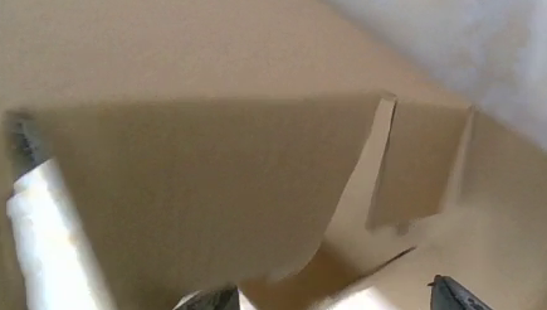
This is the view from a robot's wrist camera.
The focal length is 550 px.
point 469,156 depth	8.3 inches
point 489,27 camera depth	8.0 inches
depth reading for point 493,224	8.1 inches
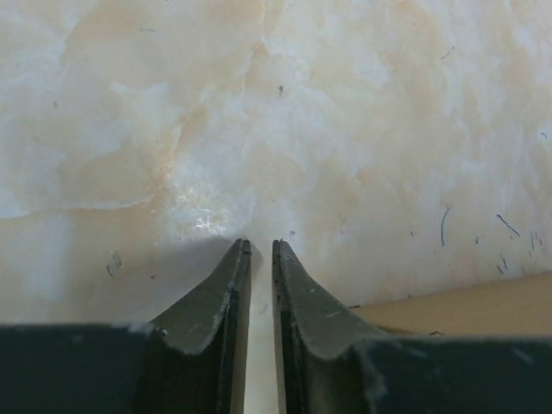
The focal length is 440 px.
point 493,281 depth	9.2 inches
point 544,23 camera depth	10.4 inches
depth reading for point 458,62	8.7 inches
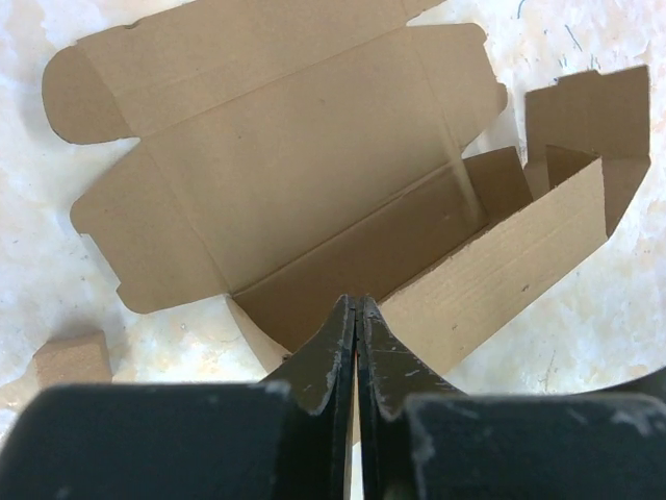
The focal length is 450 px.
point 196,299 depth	9.4 inches
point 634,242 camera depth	14.6 inches
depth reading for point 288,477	1.4 inches
